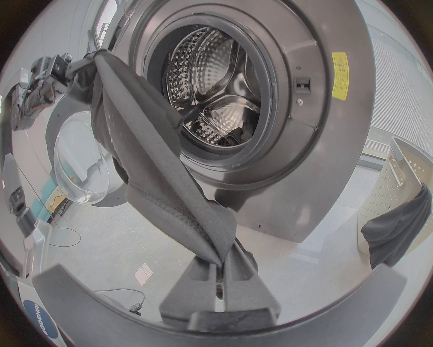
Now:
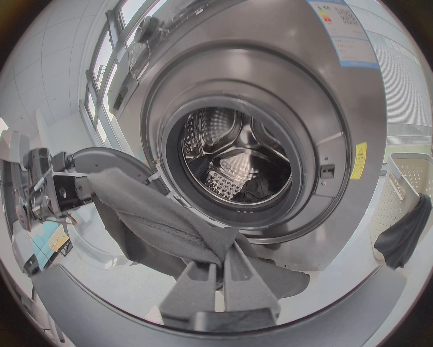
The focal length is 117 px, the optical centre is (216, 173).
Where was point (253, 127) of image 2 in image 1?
[246, 75]
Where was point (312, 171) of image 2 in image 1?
[283, 84]
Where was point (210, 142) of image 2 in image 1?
[203, 91]
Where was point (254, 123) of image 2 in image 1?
[248, 71]
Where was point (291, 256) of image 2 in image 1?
[265, 213]
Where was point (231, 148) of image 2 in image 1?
[223, 96]
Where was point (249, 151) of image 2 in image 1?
[241, 100]
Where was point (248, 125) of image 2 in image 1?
[241, 74]
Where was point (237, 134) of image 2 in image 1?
[229, 80]
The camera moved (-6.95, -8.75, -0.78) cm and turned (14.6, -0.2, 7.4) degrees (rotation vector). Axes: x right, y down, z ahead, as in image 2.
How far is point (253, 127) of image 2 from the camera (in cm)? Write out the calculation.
Same point in image 1: (246, 75)
Lens distortion: too large to triangulate
Estimated depth ≈ 41.3 cm
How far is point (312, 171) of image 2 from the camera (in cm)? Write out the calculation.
Same point in image 1: (283, 84)
Lens distortion: too large to triangulate
Estimated depth ≈ 14.2 cm
